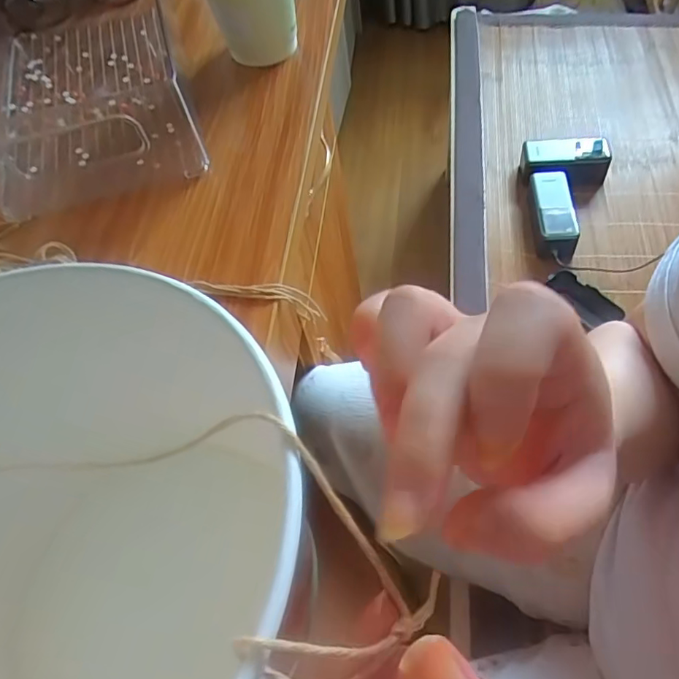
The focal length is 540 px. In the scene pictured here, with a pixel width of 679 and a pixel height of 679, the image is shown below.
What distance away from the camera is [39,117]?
1.484 feet

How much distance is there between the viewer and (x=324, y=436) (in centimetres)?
53.5

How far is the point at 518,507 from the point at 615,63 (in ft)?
3.283

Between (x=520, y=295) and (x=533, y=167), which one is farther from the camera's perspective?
(x=533, y=167)

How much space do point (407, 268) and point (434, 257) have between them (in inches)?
2.90

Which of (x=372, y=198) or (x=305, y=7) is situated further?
(x=372, y=198)

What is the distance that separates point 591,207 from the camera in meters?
0.760

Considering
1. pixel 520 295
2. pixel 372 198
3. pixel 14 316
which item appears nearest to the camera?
pixel 520 295

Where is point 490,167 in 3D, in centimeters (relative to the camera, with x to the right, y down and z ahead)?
(25.2, -28.5, 85.7)

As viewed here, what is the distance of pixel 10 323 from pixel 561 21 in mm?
1124

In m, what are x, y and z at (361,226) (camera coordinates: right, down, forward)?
(0.070, -0.329, 1.547)

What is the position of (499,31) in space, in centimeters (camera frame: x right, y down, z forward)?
(30.7, -59.0, 97.8)

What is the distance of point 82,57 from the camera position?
492 mm

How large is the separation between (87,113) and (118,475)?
1.169 ft

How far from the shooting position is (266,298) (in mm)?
340

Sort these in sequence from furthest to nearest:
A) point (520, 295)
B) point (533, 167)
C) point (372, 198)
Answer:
point (372, 198) → point (533, 167) → point (520, 295)

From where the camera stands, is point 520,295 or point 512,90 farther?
point 512,90

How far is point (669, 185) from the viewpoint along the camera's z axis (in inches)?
30.06

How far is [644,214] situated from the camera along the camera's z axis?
750 millimetres

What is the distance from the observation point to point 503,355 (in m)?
0.132

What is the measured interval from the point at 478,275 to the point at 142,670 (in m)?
1.021

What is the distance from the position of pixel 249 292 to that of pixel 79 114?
0.247 meters

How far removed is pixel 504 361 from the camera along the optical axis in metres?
0.131
